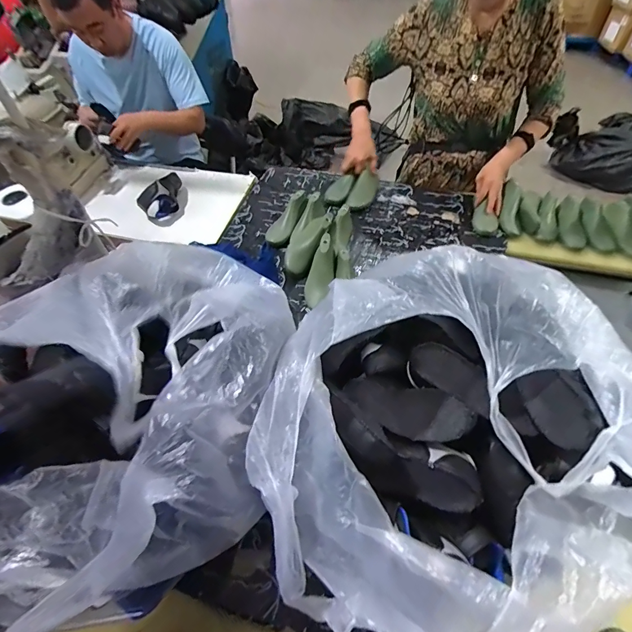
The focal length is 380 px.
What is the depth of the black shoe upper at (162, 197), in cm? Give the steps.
Edges: (144, 212), (181, 181)
Actual size ~ 15.2 cm
Apparent size = sqrt((181 - 144)**2 + (212 - 181)**2) = 48 px
Distance from the camera = focal length * actual size / apparent size = 380 * 15.2 / 48 = 120.3 cm
